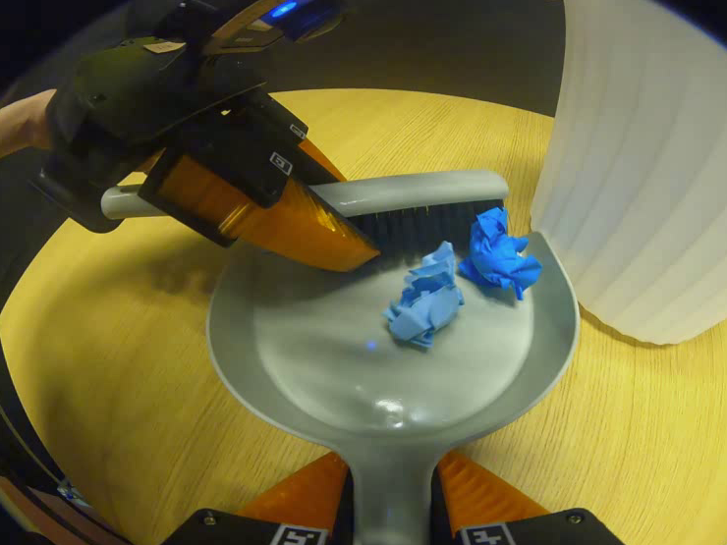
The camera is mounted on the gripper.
The spot at pixel (522, 210) sits 9.7 inches from the camera.
Between the spot at pixel (120, 336) and the spot at pixel (515, 439), the lens is nearest to the spot at pixel (515, 439).
The spot at pixel (438, 508) lies at roughly 3.2 inches from the camera.
